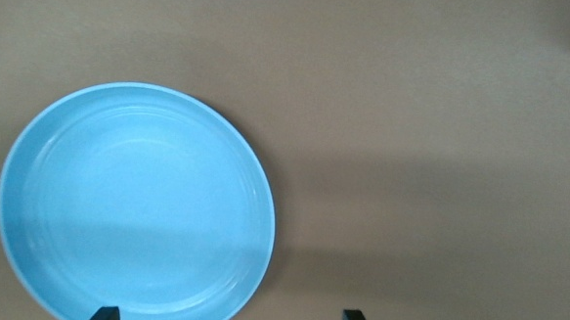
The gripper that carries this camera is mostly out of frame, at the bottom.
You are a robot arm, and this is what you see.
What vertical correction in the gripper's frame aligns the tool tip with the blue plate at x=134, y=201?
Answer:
3.0 centimeters up
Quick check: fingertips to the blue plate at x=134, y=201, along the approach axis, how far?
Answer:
12.8 centimeters
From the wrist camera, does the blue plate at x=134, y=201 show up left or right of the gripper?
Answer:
left
